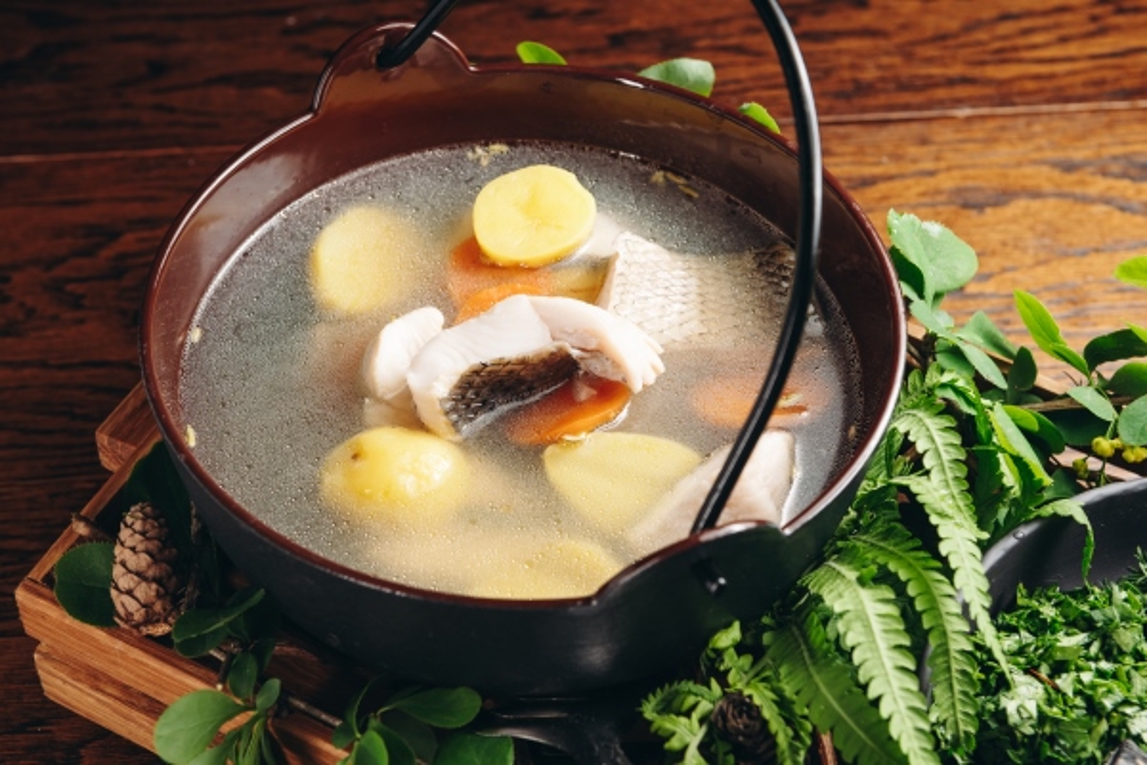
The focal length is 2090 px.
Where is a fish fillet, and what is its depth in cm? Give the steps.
Pixel: (522, 360)
Edge pixels: (408, 385), (641, 331)
Apparent size = √((641 - 408)² + (385 - 331)²) = 239 px
True size ≈ 7.6 cm
Distance from the camera = focal length · true size / apparent size = 2090 · 7.6 / 239 = 66.5 cm
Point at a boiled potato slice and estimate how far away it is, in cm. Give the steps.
Pixel: (616, 475)
Edge pixels: (551, 482), (700, 461)
Apparent size = √((700 - 551)² + (482 - 461)²) = 150 px
True size ≈ 4.8 cm
Distance from the camera = focal length · true size / apparent size = 2090 · 4.8 / 150 = 66.9 cm
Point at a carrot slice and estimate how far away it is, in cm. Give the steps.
Pixel: (568, 412)
Edge pixels: (507, 435), (627, 389)
Apparent size = √((627 - 507)² + (435 - 389)²) = 129 px
True size ≈ 4.2 cm
Distance from the camera = focal length · true size / apparent size = 2090 · 4.2 / 129 = 68.0 cm
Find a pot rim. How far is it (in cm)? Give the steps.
Pixel: (650, 557)
Edge pixels: (140, 333), (903, 345)
Apparent size = √((903 - 140)² + (345 - 333)²) = 763 px
True size ≈ 22.3 cm
Distance from the camera = focal length · true size / apparent size = 2090 · 22.3 / 763 = 61.1 cm
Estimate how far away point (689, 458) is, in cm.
66.3
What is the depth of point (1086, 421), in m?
0.733
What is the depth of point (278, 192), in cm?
73.1
